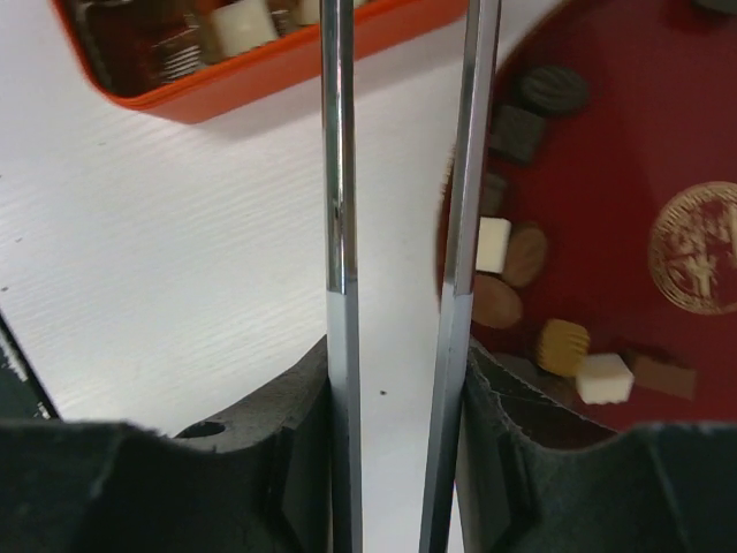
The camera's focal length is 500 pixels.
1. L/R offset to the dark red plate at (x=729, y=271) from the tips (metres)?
Roughly 0.177 metres to the right for the dark red plate at (x=729, y=271).
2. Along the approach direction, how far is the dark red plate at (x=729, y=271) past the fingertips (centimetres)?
That'd be 9.0 centimetres.
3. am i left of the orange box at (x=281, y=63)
no
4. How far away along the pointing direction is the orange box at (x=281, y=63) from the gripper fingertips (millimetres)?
Roughly 131 millimetres.
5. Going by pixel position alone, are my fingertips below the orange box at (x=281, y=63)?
Yes.
